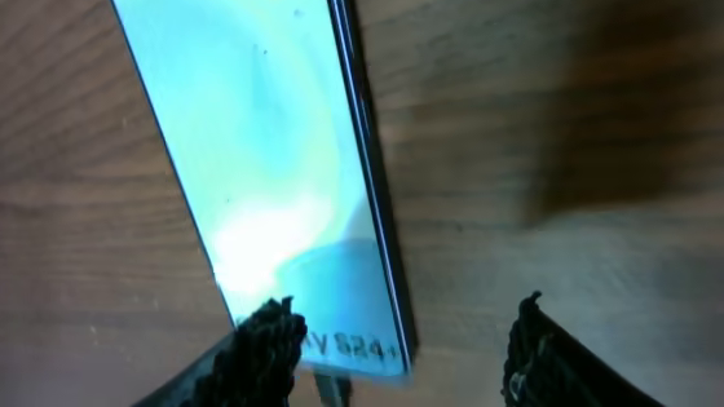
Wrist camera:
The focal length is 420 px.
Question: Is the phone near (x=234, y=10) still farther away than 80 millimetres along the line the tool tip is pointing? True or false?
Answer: False

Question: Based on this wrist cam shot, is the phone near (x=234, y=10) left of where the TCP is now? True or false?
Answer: True

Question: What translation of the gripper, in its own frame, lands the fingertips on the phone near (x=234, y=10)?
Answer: 47 millimetres to the left, then 64 millimetres up, then 47 millimetres forward

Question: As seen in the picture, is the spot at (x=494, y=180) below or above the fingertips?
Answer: Above

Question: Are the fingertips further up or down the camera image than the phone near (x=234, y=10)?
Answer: Down

